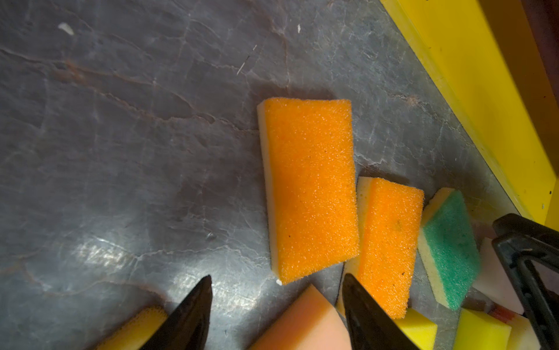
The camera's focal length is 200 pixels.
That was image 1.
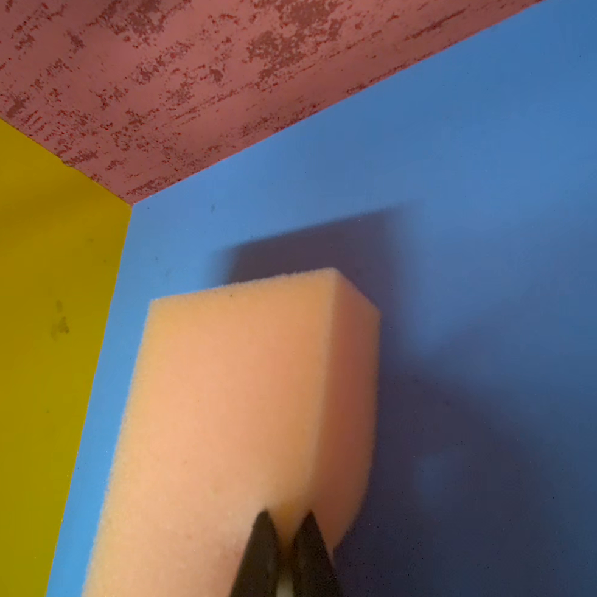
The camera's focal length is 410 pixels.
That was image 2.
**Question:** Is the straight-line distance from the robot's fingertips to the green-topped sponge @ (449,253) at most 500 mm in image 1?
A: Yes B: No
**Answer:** A

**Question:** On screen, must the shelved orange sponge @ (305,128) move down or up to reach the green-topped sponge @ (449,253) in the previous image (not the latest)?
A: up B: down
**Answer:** B

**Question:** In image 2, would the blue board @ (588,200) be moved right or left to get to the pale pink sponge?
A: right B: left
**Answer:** B

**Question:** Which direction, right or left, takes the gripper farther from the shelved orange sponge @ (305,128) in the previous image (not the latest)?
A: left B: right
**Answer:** A

